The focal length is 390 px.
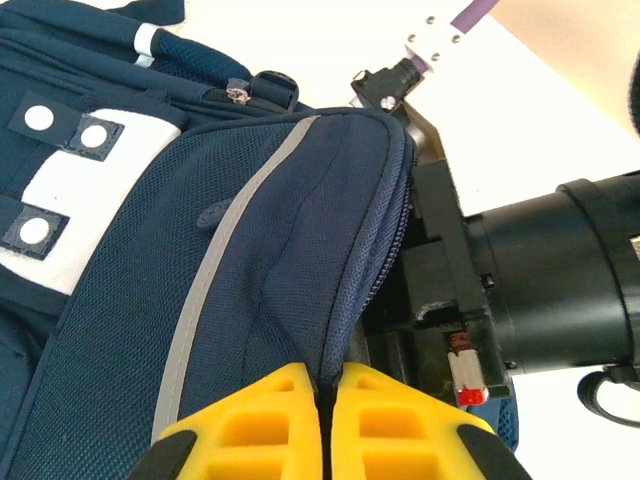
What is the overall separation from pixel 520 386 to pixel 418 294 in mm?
298

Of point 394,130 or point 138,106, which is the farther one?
point 138,106

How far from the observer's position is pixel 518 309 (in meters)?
0.114

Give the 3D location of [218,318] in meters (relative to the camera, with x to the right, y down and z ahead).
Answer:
(-0.030, 0.023, 0.117)

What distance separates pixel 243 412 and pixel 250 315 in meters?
0.046

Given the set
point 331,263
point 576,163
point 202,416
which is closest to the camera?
point 202,416

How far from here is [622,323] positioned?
10.7cm

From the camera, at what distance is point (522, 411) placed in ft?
1.086

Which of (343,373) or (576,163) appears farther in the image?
(576,163)

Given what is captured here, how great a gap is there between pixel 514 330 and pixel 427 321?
0.089 ft

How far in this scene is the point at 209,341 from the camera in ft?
0.375

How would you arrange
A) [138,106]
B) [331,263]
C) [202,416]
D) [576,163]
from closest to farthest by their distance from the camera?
1. [202,416]
2. [331,263]
3. [138,106]
4. [576,163]

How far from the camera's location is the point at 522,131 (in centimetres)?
42.1

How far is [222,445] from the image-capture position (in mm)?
60

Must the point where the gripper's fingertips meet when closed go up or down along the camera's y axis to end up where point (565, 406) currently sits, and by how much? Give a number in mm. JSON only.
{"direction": "down", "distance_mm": 111}

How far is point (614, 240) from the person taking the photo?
0.355 feet

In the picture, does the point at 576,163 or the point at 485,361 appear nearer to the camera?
the point at 485,361

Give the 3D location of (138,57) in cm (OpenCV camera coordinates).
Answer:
(-12.6, -12.6, 26.9)

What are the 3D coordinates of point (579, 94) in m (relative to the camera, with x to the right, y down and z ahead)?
(0.304, -0.170, 0.457)

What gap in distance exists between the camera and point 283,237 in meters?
0.123

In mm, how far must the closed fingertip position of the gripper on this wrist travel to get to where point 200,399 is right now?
39

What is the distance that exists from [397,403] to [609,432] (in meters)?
0.387

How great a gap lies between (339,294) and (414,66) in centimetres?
10.6

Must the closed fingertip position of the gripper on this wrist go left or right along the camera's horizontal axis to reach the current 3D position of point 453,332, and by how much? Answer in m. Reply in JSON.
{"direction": "right", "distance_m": 0.036}

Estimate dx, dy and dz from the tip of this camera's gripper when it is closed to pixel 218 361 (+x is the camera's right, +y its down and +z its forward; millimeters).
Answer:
(-31, 0, 18)

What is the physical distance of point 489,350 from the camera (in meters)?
0.101

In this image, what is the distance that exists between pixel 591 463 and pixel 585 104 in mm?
377
